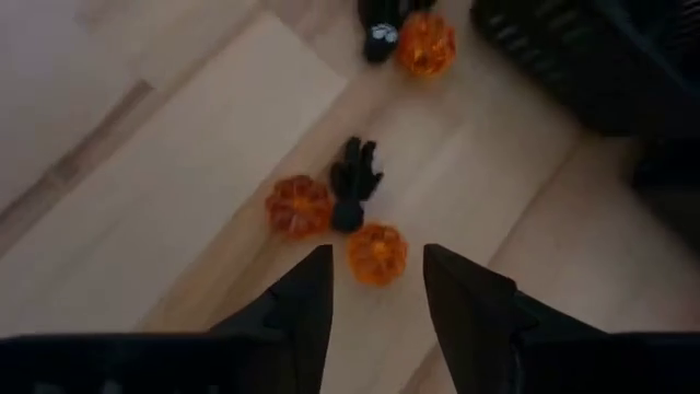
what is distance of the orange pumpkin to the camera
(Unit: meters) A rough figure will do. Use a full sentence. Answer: The camera depth at the orange pumpkin is 0.13 m.
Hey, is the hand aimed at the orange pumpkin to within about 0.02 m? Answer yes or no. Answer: Yes.
